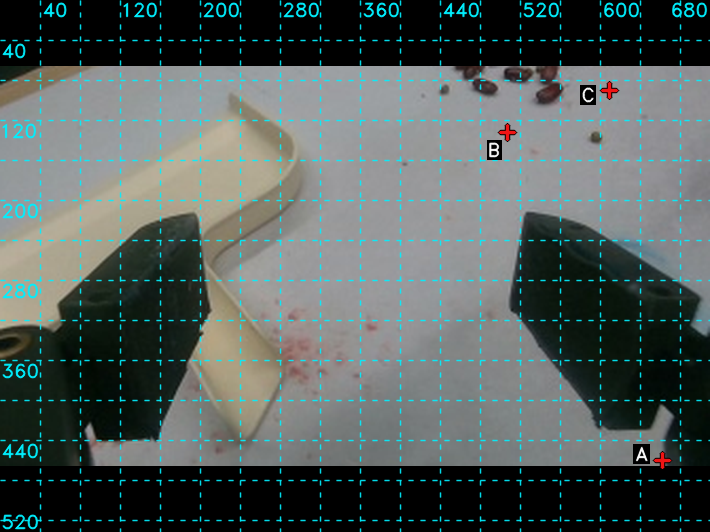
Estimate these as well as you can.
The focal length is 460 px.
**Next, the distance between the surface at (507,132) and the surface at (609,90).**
6.4 centimeters

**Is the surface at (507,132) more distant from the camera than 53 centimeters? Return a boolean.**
False

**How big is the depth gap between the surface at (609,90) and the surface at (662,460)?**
11.5 centimeters

